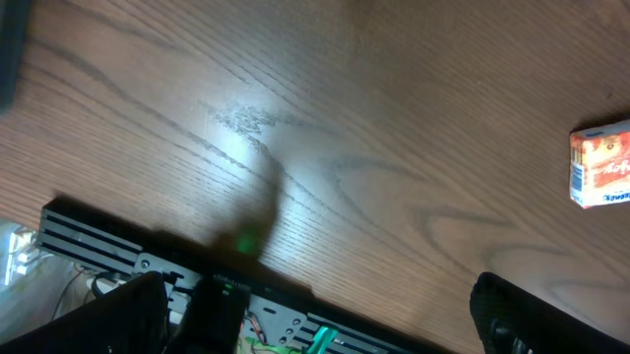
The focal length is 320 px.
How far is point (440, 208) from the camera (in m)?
0.338
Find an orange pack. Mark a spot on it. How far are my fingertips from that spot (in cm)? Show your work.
Where the fingertips would meet: pixel (313, 290), depth: about 9.5 cm
Orange pack: pixel (600, 144), depth: about 27.6 cm
Forward = object depth - fingertip depth = 27.6 - 9.5 = 18.1 cm
Right of the fingertips: about 24.9 cm
Down from the fingertips: about -6.3 cm
Total distance = sqrt(forward^2 + right^2 + down^2) = sqrt(18.1^2 + 24.9^2 + (-6.3)^2) = 31.4 cm
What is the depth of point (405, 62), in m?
0.272
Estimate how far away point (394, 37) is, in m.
0.263
